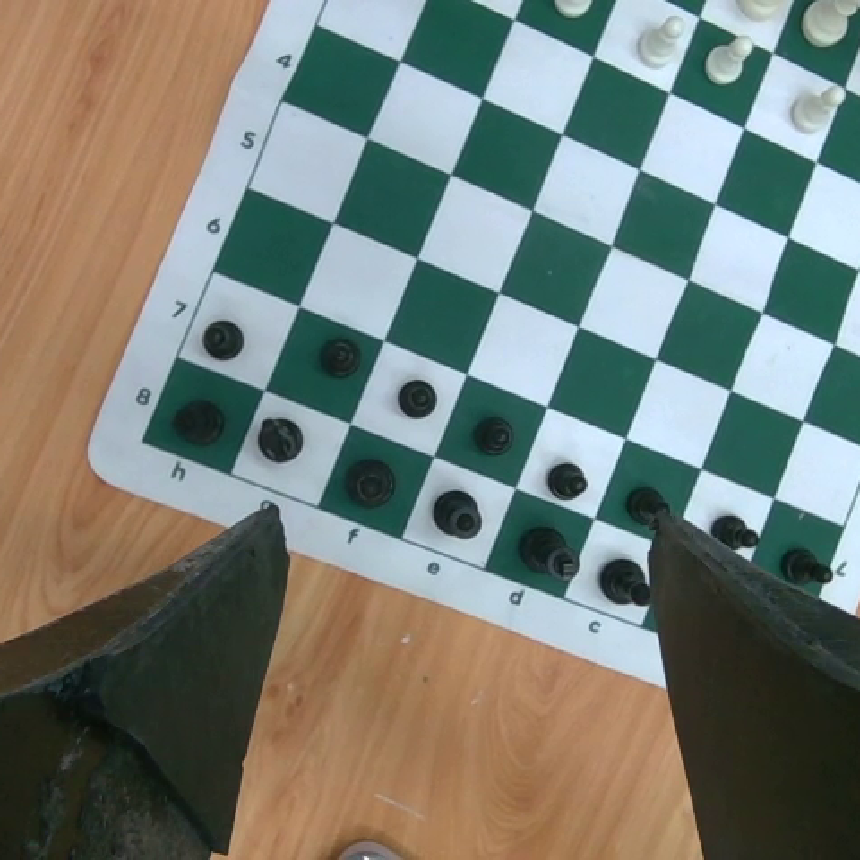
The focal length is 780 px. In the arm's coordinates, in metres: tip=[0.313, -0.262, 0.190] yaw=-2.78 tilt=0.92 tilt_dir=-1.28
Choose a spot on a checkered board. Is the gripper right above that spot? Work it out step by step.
Checkered board: at (663, 278)
Spot straight below the gripper: (428, 490)
Gap right in the image: about 0.100 m
Gap up in the image: about 0.093 m
Image right, in the arm's axes = (cos(yaw), sin(yaw)) = (cos(-2.78), sin(-2.78)) = (-0.935, -0.354)
Image up, in the arm's axes = (-sin(yaw), cos(yaw)) = (0.354, -0.935)
Move = gap right * image right + gap up * image up = 0.100 * (-0.935, -0.354) + 0.093 * (0.354, -0.935) = (-0.061, -0.122) m
Target = tip + move = (0.313, -0.262) + (-0.061, -0.122) = (0.252, -0.384) m
Length of the move = sqrt((-0.061)^2 + (-0.122)^2) = 0.136 m
Lined up (within 0.02 m)? 0.136 >= 0.02, so no
